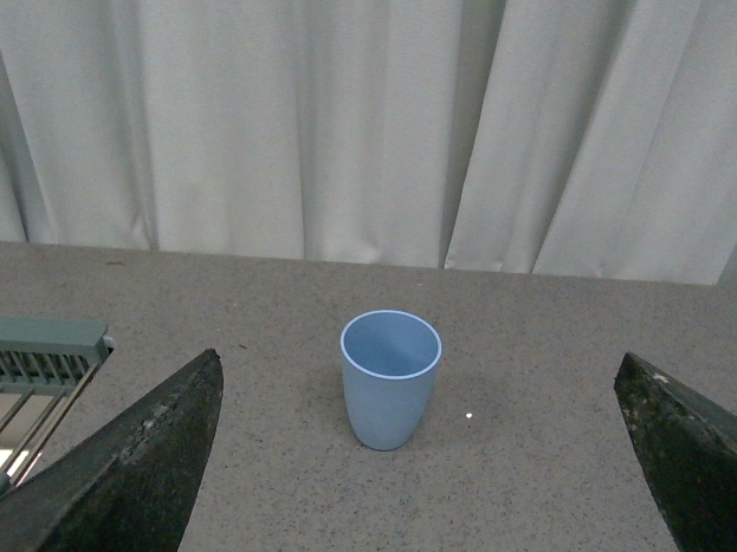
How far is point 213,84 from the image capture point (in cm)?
54.2

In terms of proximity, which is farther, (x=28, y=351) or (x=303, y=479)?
(x=28, y=351)

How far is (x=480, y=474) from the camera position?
0.391 meters

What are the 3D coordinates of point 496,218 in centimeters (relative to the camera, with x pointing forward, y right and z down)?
(61.3, 16.6, -7.5)

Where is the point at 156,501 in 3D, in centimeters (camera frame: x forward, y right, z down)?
(7.5, -3.4, 3.6)

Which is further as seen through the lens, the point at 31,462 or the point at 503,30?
the point at 503,30

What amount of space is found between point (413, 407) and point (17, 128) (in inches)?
23.17

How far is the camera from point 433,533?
348 mm

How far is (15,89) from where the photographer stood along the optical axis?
0.532 meters

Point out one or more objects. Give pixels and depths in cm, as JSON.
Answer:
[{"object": "blue cup", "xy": [389, 378], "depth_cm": 33.3}, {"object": "green-framed rack", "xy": [43, 368], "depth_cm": 47.7}]

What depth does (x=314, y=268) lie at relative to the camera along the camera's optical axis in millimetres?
644

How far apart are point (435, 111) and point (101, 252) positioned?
48.8 cm

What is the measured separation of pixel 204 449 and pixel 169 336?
468 mm

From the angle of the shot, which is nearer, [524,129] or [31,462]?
[31,462]

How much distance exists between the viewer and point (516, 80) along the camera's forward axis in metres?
0.517

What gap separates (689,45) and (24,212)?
2.779 ft

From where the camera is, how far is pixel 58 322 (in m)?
0.482

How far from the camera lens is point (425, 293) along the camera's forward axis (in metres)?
0.606
